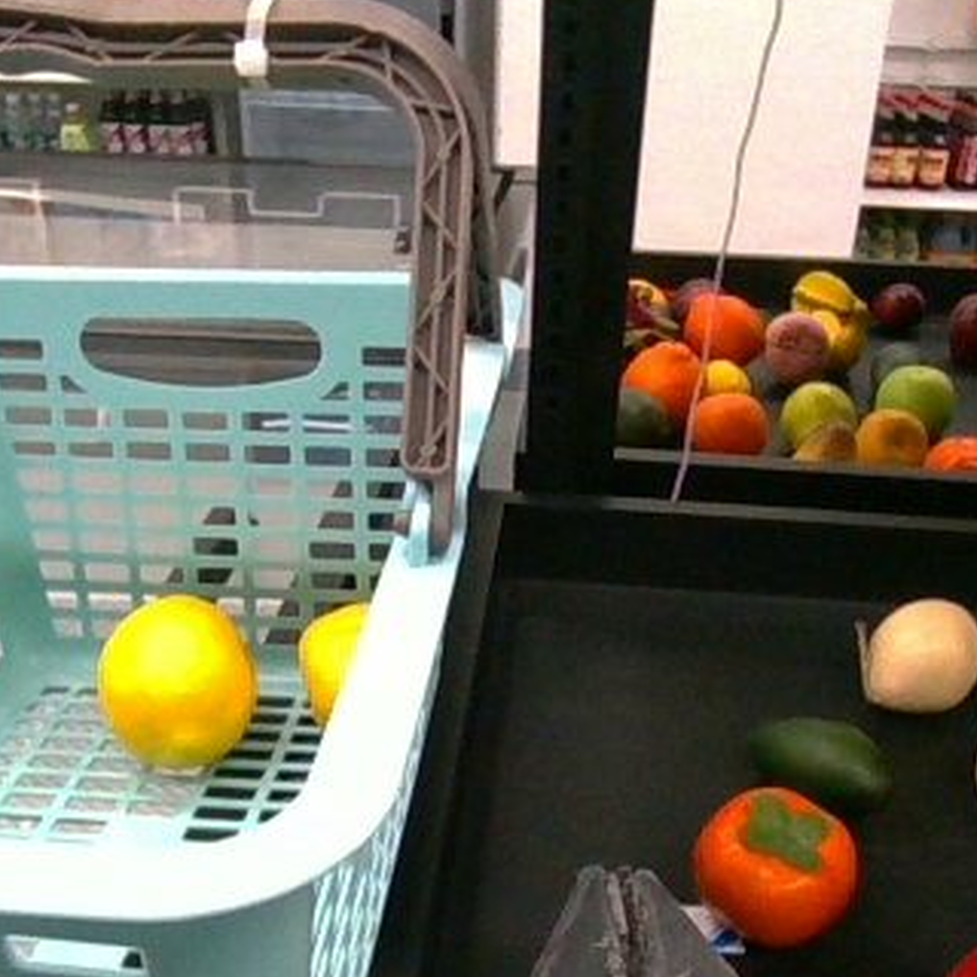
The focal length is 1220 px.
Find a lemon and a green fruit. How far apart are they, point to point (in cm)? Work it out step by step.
Lemon: at (175, 670), depth ≈ 49.6 cm
Green fruit: at (825, 761), depth ≈ 72.4 cm
Offset in the image plane ≈ 33.1 cm
Depth offset = 72.4 − 49.6 = 22.8 cm
Total distance = √(offset in the image plane² + depth offset²) = √(33.1² + 22.8²) = 40.2 cm
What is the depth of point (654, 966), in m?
0.084
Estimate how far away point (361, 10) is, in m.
0.293
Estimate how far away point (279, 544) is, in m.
0.573
